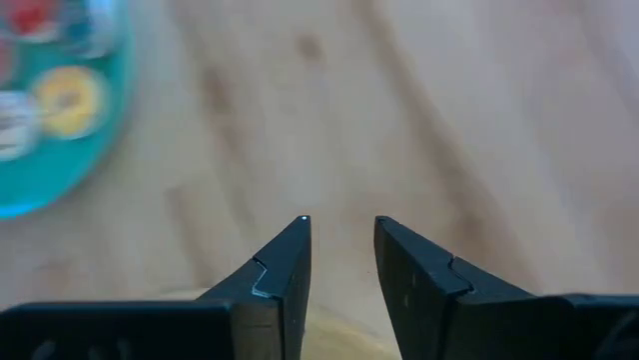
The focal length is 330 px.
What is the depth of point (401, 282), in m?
0.082
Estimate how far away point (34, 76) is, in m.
0.230
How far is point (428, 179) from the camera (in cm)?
18.7
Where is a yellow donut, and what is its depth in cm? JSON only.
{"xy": [70, 94], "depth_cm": 21.1}
